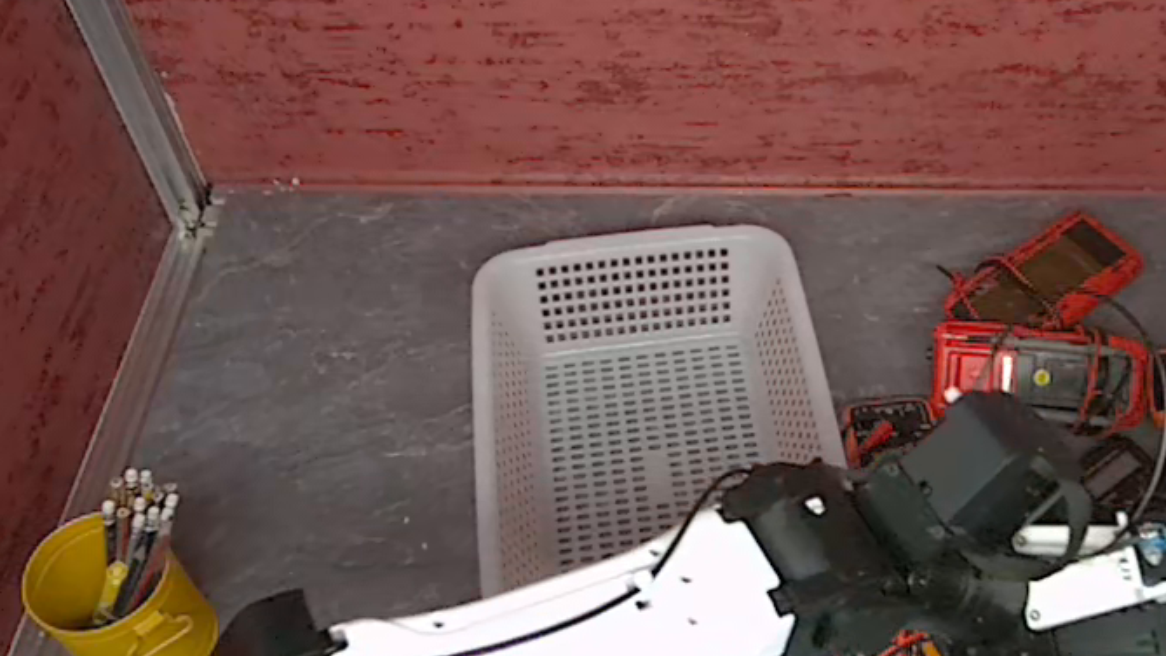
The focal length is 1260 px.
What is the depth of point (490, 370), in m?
0.969
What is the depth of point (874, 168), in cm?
125.1
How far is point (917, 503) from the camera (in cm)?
57.9
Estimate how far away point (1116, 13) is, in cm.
111.1
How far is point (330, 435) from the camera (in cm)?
105.1
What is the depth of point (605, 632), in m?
0.491
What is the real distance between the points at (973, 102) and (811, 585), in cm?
75.1
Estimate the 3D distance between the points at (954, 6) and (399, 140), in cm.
54.0
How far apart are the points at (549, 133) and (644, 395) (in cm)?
29.3
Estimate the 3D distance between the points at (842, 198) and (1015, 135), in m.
0.177
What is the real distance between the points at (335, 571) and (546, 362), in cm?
24.5
